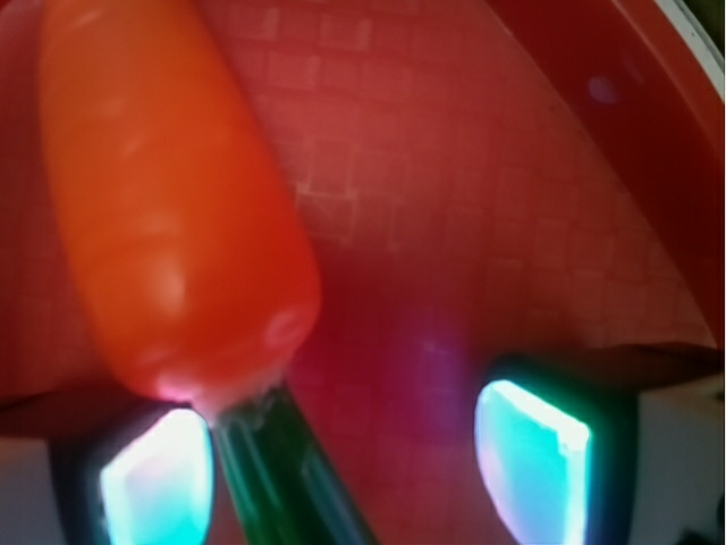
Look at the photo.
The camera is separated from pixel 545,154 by 0.089 meters.
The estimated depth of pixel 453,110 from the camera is 0.088 meters.
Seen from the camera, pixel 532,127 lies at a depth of 0.089 meters.
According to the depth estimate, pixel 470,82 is 0.088 meters from the camera.
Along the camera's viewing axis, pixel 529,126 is 0.089 meters out.
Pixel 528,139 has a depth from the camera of 0.089 meters.
